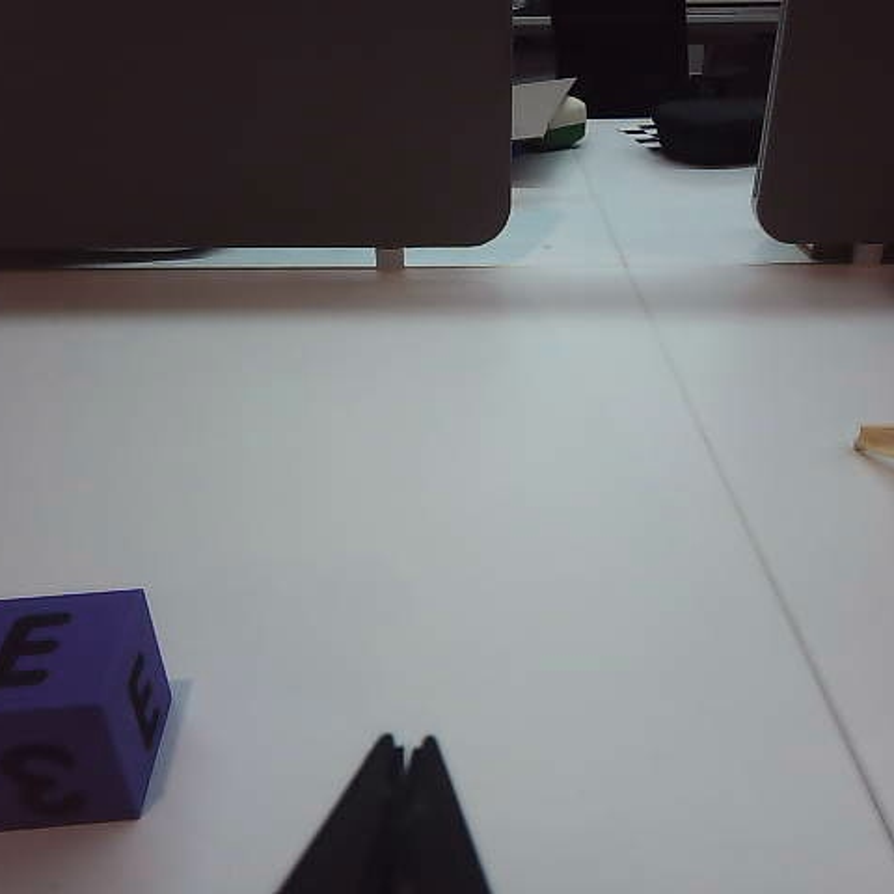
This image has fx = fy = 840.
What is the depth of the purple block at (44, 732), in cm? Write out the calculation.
Actual span ≈ 6.9 cm
Opposite edges: (32, 599), (53, 823)
Span in pixels = √((53 - 32)² + (823 - 599)²) = 225 px
Distance from the camera = focal length · actual span / span in pixels = 840 · 6.9 / 225 = 25.8 cm
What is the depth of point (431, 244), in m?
0.718
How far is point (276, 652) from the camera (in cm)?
33.0
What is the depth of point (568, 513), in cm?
41.5
